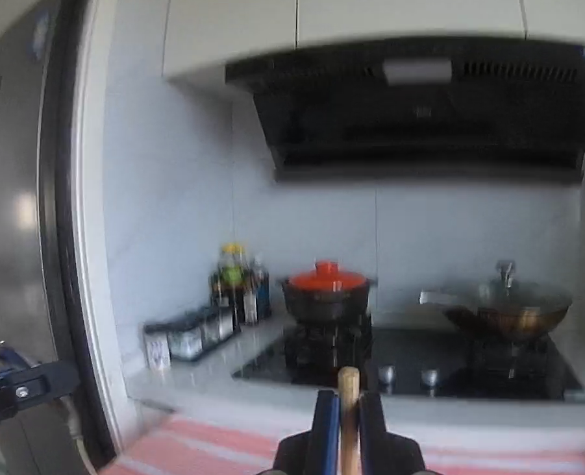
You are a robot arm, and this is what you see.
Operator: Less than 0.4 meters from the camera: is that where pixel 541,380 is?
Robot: Nope
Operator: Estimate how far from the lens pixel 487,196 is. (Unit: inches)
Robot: 40.7
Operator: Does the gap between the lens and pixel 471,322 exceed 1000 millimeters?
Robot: Nope
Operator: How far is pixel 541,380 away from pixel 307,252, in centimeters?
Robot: 78.4
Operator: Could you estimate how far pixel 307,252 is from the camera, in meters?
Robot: 1.250
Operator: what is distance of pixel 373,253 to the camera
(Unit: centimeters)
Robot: 117.4
